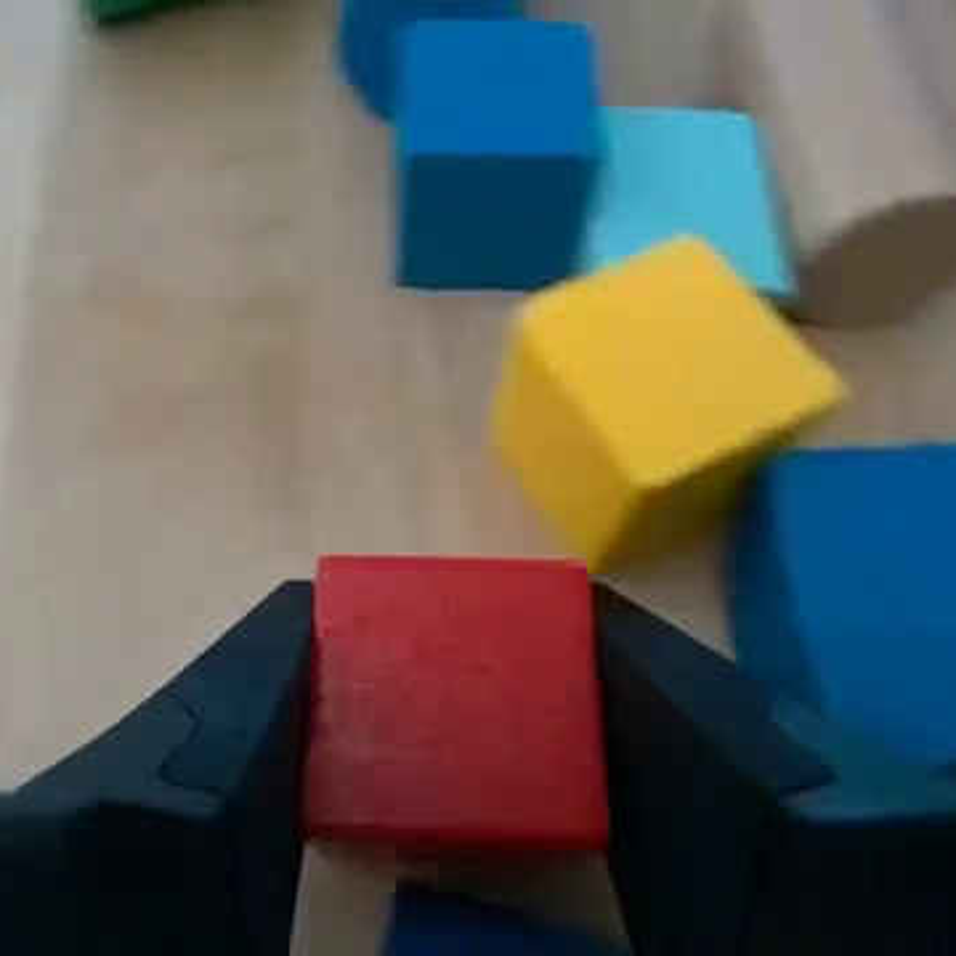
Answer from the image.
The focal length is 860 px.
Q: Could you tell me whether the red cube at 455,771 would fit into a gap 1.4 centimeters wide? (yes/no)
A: no
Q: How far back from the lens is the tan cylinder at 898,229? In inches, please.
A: 4.8 inches
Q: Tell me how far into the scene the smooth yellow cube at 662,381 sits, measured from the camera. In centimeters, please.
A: 10.4 centimeters
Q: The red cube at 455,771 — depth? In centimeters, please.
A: 8.2 centimeters
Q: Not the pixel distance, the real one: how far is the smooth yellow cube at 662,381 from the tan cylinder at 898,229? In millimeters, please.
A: 51 millimeters
